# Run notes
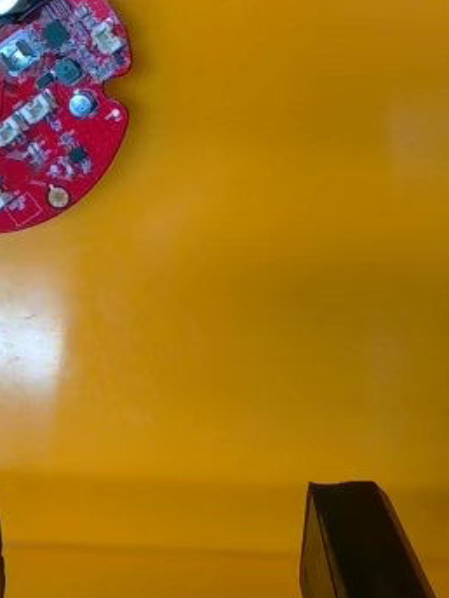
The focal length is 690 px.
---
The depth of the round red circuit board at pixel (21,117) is 7.4in.
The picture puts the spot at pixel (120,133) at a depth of 7.6in.
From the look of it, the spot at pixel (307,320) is 9.9in from the camera.
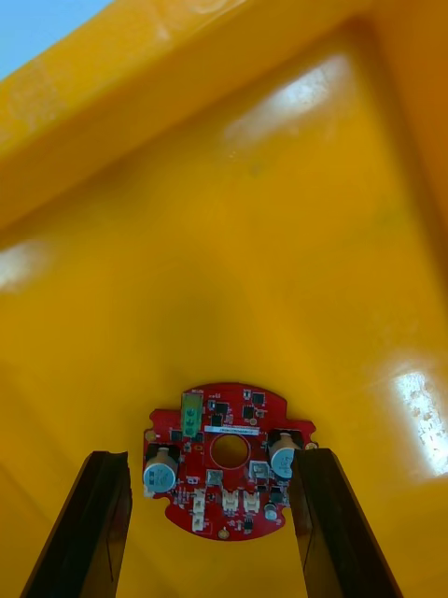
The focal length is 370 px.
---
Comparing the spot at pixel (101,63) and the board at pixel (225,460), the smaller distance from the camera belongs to the spot at pixel (101,63).
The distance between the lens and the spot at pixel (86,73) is 3.7in.
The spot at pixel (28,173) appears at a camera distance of 5.0in.
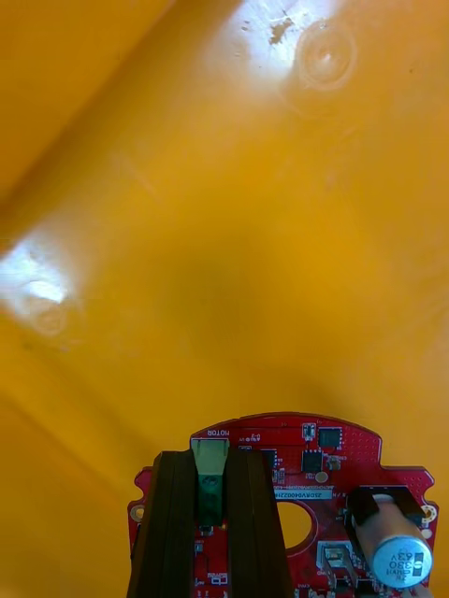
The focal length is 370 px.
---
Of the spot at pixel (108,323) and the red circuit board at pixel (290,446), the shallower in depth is the red circuit board at pixel (290,446).
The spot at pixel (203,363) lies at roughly 6.7in from the camera.
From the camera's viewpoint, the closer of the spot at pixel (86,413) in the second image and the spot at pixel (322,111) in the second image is the spot at pixel (322,111) in the second image.
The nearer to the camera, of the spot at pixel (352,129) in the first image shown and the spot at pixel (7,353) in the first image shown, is the spot at pixel (352,129) in the first image shown.
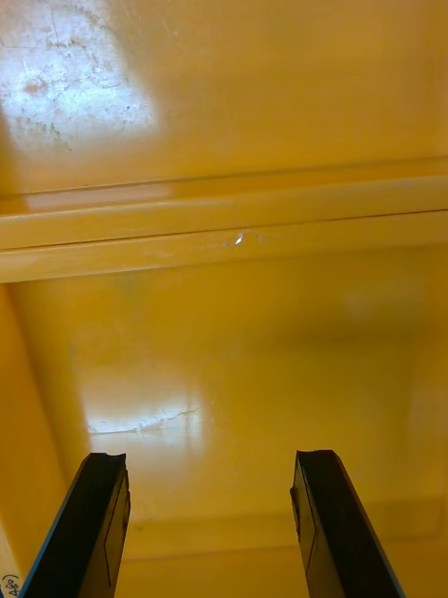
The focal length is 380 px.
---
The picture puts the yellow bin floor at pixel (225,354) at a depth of 10.1in.
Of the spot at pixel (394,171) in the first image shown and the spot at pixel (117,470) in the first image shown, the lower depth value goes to the spot at pixel (394,171) in the first image shown.
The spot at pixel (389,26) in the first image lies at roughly 7.7in from the camera.
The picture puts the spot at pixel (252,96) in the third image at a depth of 5.2in.
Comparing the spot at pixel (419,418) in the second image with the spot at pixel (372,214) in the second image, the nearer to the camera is the spot at pixel (372,214) in the second image.
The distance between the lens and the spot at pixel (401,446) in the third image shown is 7.0in.
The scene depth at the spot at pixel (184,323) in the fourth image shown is 9.8in.
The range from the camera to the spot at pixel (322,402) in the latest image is 10.7in.
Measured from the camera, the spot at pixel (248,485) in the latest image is 11.7in away.
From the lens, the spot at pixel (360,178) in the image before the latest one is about 5.4in away.
